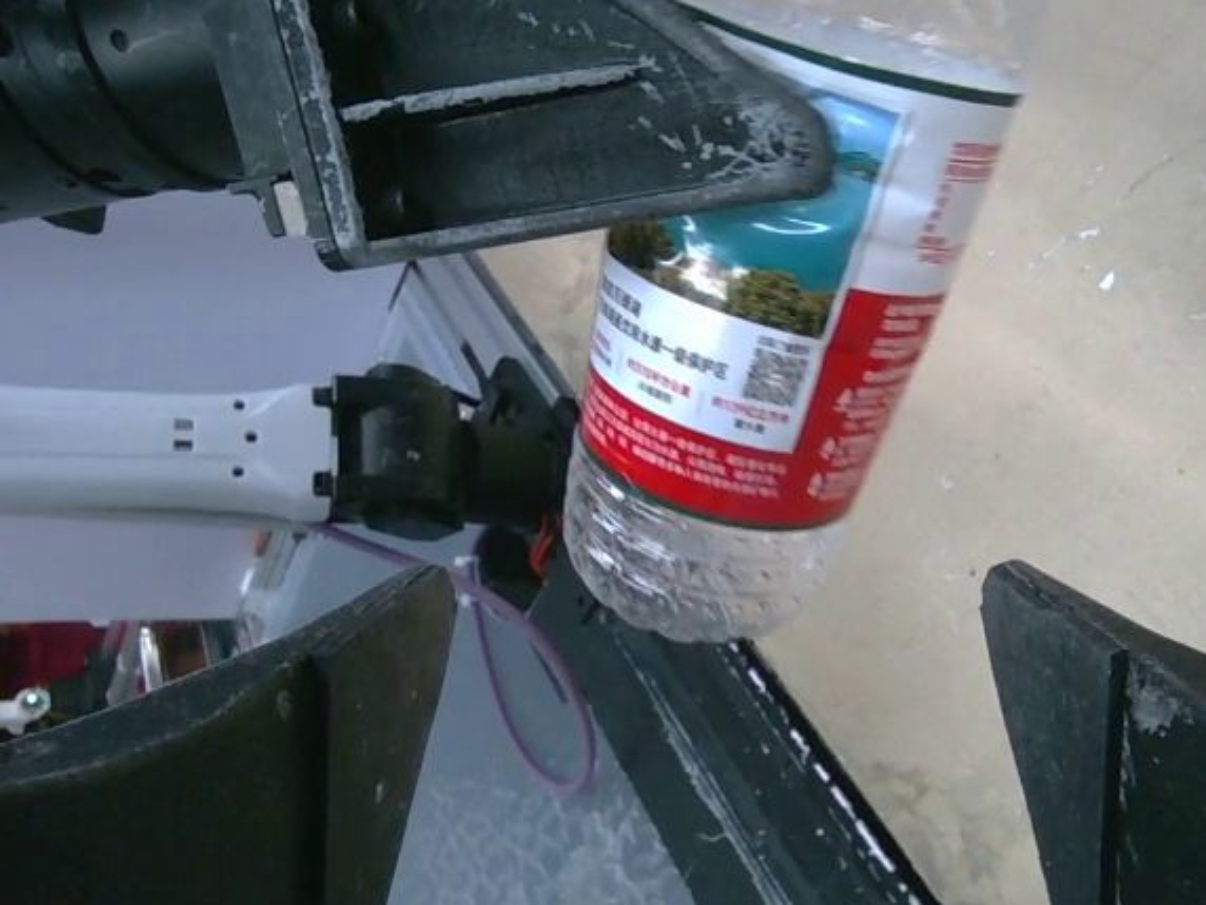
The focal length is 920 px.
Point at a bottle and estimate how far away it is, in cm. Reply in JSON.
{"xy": [766, 300], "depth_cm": 16.0}
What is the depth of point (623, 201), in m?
0.151
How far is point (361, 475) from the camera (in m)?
0.468
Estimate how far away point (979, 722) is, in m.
0.365
